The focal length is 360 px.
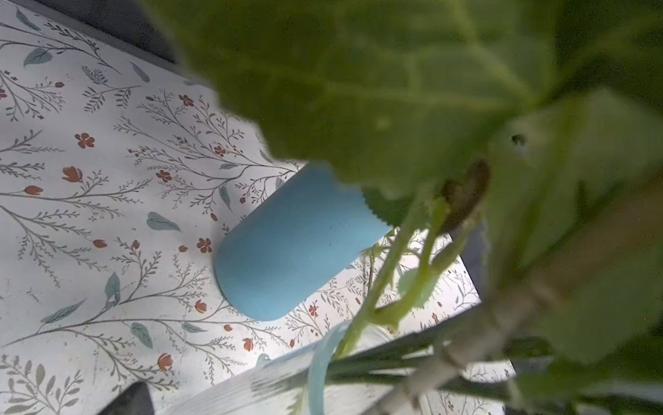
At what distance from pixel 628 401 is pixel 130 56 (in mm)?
508

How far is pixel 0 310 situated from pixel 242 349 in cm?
17.8

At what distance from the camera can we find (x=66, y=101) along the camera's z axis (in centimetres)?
33.5

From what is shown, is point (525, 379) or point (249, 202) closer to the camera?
point (525, 379)

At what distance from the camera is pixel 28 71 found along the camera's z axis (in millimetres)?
324

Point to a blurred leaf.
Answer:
(367, 43)

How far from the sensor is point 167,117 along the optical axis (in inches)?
16.27

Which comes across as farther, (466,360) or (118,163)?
(118,163)

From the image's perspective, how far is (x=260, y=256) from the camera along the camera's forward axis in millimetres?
309

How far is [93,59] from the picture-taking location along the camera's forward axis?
0.382 m

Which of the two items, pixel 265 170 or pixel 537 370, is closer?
pixel 537 370

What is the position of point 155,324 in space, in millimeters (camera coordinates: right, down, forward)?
(-143, 89, 291)

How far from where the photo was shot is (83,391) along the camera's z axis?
9.42 inches

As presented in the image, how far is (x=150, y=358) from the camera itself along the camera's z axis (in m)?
0.276

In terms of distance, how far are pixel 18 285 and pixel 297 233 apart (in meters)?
0.195

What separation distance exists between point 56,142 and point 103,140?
1.51 inches

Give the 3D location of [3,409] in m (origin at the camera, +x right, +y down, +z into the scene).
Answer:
(-0.193, 0.110, 0.210)

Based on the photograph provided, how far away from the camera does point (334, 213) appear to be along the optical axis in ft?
0.867
